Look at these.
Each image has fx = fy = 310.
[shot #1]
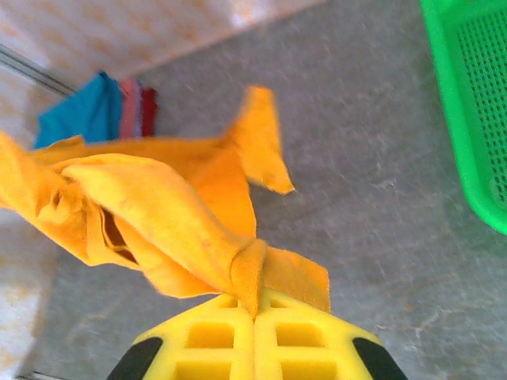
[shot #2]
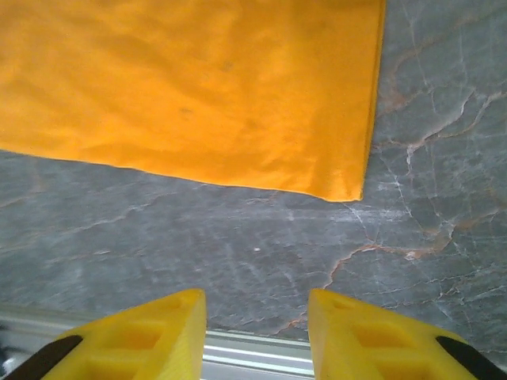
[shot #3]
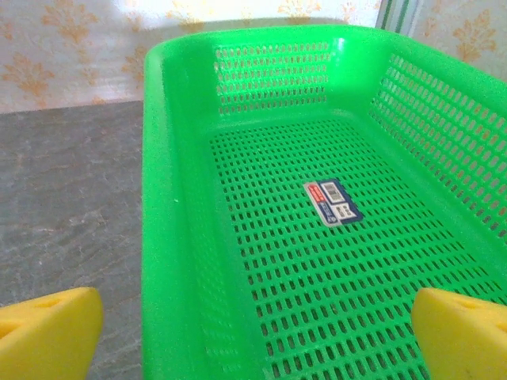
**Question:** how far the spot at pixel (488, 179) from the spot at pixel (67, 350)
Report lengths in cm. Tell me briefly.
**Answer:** About 26.6 centimetres apart.

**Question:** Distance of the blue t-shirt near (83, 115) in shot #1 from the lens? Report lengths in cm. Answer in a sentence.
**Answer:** I'd say 61.1 centimetres.

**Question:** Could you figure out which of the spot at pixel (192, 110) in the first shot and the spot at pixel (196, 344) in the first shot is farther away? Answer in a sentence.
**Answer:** My answer is the spot at pixel (192, 110) in the first shot.

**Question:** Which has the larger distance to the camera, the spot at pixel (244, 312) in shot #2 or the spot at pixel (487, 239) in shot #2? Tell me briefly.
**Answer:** The spot at pixel (244, 312) in shot #2.

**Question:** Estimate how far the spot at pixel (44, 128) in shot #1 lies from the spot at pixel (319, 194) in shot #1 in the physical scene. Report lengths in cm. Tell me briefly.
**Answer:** Roughly 61.2 centimetres.

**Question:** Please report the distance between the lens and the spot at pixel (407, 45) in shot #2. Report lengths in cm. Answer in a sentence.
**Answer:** It's about 15.0 centimetres away.

